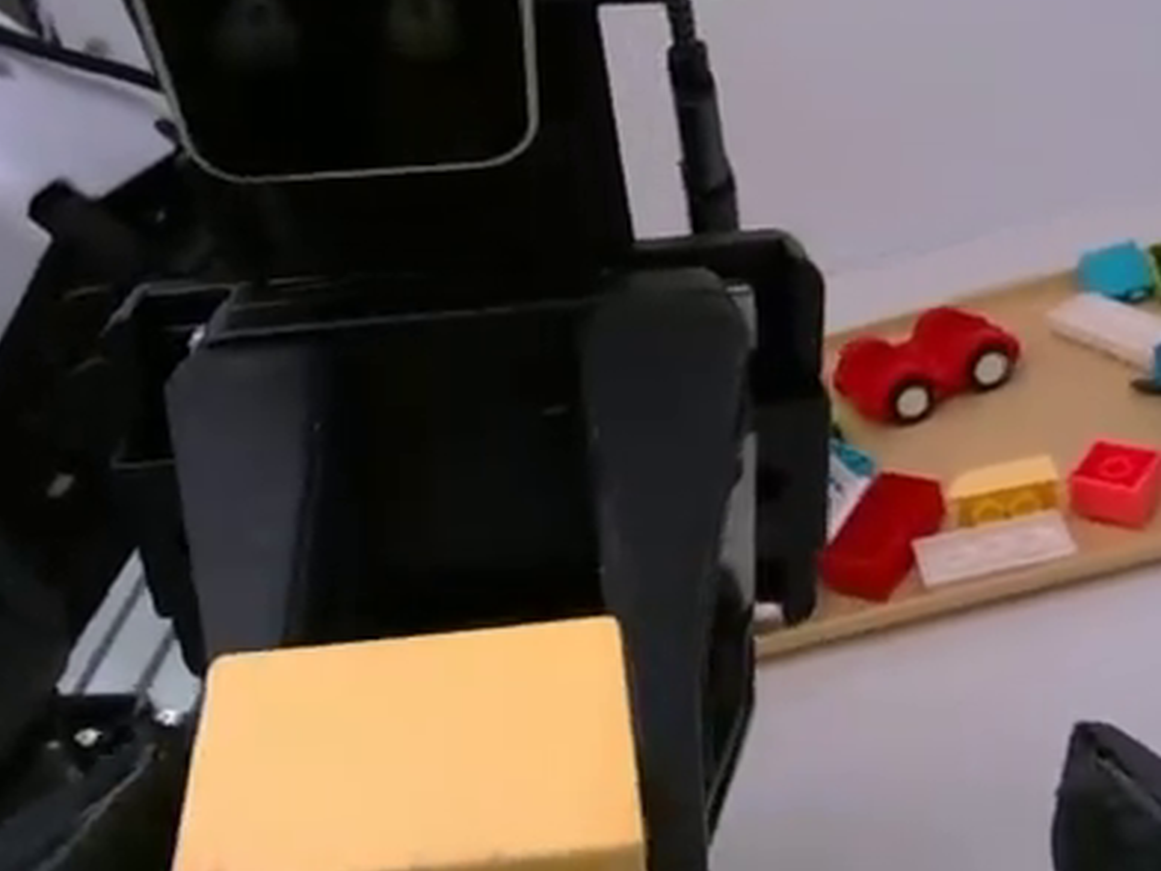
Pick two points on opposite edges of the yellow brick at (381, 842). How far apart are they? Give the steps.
Physical size ≈ 3.2 cm
Endpoints: (179, 842), (644, 842)
Size in pixels = 644 - 179 = 465 px
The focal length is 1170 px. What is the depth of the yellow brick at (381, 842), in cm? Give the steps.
Distance = focal length · physical size / size in pixels = 1170 · 3.2 / 465 = 8.1 cm
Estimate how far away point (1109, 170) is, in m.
0.811
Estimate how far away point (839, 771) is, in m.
0.442
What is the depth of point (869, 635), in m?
0.502
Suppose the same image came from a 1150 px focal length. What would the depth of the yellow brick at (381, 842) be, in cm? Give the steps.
Distance = focal length · physical size / size in pixels = 1150 · 3.2 / 465 = 7.9 cm
